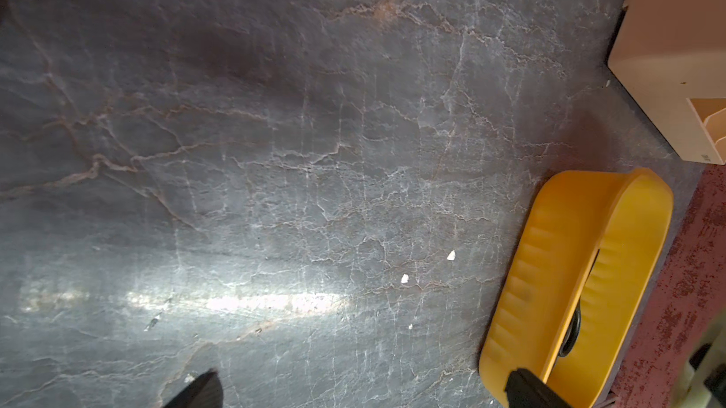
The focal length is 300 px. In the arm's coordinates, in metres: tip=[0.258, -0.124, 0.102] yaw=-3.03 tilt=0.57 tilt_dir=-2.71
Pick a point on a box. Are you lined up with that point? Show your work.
Box: pixel (539, 276)
Spot straight below the gripper: (281, 269)
Offset right in the image ≈ 0.210 m
Offset up in the image ≈ -0.045 m
Image right, in the arm's axes = (cos(yaw), sin(yaw)) = (cos(-3.03), sin(-3.03)) = (-0.994, -0.111)
Image up, in the arm's axes = (-sin(yaw), cos(yaw)) = (0.111, -0.994)
Move = offset right × image right + offset up × image up = 0.210 × (-0.994, -0.111) + (-0.045) × (0.111, -0.994) = (-0.214, 0.021) m
New position = tip + move = (0.258, -0.124) + (-0.214, 0.021) = (0.044, -0.103) m
Length of the move = √((-0.214)² + 0.021²) = 0.215 m
Lined up (within 0.02 m)? 0.215 ≥ 0.02, so no
